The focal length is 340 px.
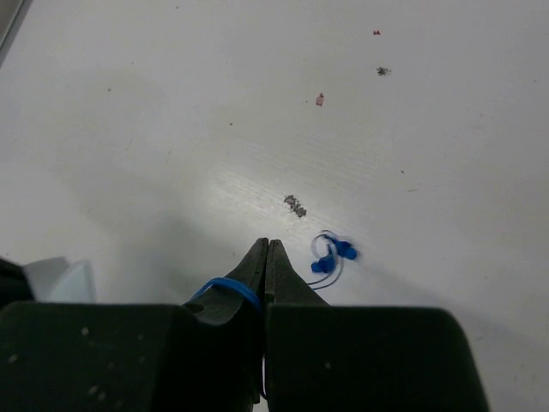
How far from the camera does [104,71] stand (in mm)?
468

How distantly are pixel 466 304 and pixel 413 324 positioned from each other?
31.3cm

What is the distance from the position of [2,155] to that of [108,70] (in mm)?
215

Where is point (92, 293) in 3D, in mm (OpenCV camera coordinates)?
(-129, 61, 226)

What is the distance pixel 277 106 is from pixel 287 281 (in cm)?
31.4

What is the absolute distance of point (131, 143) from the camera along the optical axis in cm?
43.3

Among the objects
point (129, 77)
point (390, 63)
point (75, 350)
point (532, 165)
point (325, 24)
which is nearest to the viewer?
point (75, 350)

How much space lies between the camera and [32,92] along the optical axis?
0.504 metres

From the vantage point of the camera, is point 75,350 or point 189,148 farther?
point 189,148

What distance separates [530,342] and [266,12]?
434mm

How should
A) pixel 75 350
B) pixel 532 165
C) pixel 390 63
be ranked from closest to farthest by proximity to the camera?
1. pixel 75 350
2. pixel 532 165
3. pixel 390 63

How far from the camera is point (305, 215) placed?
0.351 m

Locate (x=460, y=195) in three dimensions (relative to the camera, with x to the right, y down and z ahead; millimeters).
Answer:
(166, -8, 311)

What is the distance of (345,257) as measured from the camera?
0.333 meters

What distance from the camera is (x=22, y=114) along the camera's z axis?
50.2 cm

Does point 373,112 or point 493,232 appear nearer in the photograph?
point 493,232

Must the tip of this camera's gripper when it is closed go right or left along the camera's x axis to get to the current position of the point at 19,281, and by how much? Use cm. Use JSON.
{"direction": "left", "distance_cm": 19.2}

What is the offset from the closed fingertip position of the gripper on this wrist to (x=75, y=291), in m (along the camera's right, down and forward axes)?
(-0.132, 0.040, 0.073)

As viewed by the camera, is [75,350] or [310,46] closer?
[75,350]

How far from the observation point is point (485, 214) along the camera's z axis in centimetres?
30.3

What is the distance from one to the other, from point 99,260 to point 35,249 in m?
0.111

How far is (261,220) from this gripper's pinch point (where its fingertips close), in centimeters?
21.6

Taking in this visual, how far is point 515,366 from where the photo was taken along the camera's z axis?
0.912 ft

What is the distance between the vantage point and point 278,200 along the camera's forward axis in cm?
36.3

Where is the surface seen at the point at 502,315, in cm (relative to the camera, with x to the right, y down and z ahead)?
(19.0, 9.6, 28.7)

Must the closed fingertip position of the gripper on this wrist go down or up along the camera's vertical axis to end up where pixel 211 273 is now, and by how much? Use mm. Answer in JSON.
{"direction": "down", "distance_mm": 58}

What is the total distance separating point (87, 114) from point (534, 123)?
529mm
